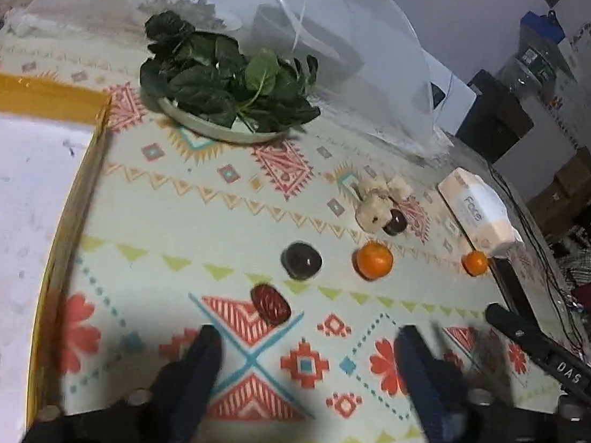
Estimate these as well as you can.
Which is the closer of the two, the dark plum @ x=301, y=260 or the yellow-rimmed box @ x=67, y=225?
yellow-rimmed box
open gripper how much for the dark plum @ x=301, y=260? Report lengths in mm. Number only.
27
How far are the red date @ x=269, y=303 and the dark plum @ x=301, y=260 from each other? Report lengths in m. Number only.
0.045
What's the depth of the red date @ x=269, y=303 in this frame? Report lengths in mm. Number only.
208
